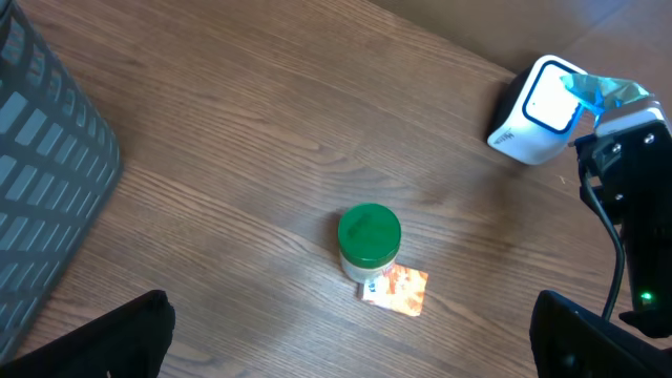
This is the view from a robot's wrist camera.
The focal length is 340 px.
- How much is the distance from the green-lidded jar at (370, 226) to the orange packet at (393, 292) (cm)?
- 10.2 cm.
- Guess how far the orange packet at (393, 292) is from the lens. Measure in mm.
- 404 mm.
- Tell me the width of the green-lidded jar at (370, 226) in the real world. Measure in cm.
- 6.1 cm.
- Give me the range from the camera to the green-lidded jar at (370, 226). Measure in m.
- 0.355 m.
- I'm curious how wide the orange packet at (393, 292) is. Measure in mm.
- 68 mm.
